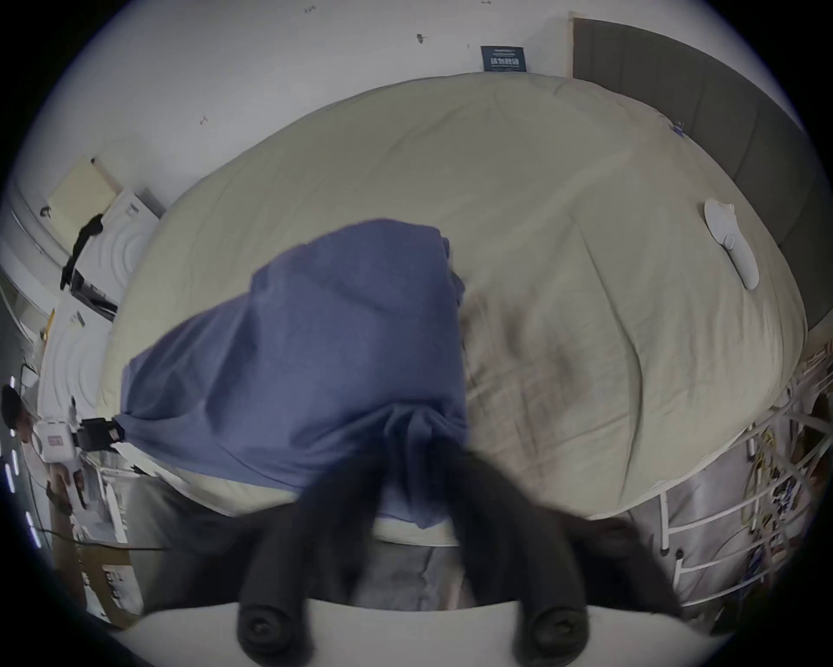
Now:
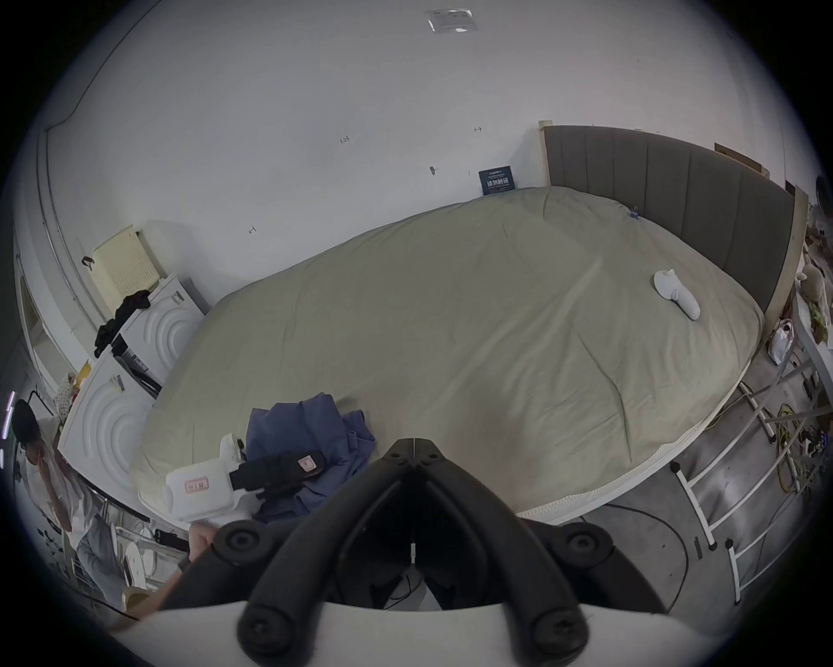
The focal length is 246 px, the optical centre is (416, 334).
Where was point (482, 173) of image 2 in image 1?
[485, 49]
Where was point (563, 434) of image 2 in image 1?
[509, 435]
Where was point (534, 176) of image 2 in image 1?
[553, 65]
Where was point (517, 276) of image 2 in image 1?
[497, 140]
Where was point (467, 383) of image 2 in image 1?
hidden
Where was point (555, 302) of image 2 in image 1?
[552, 182]
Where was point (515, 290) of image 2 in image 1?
[487, 156]
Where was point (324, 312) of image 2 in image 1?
[242, 194]
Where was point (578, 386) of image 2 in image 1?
[567, 339]
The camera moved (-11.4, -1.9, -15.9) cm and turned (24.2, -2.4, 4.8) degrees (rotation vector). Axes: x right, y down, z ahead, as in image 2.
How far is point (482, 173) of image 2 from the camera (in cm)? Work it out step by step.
Same point in image 1: (485, 49)
Lens distortion: too large to triangulate
Depth by eye ~ 102.2 cm
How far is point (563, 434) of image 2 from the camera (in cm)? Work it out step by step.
Same point in image 1: (509, 435)
Lens distortion: too large to triangulate
Depth by eye ~ 25.6 cm
